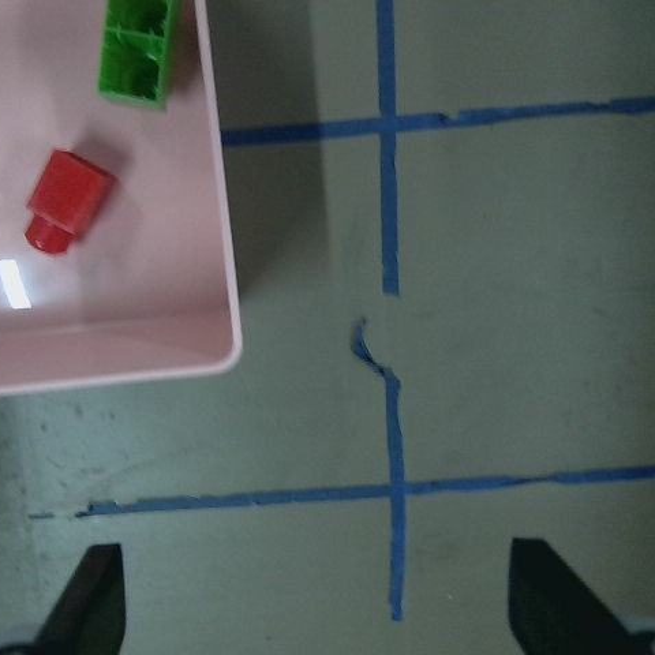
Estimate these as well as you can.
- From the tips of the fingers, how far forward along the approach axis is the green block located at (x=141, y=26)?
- 20.5 centimetres
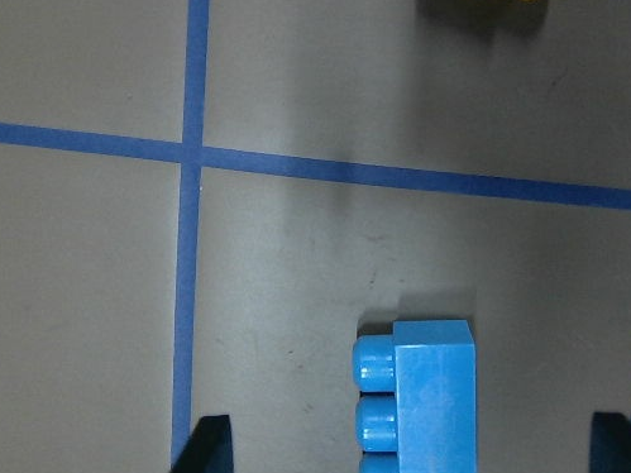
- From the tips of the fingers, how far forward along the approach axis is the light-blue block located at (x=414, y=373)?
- 11.2 centimetres
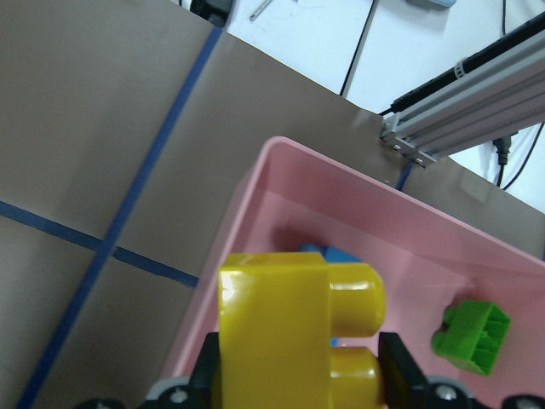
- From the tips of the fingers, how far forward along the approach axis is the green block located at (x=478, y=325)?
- 21.6 centimetres
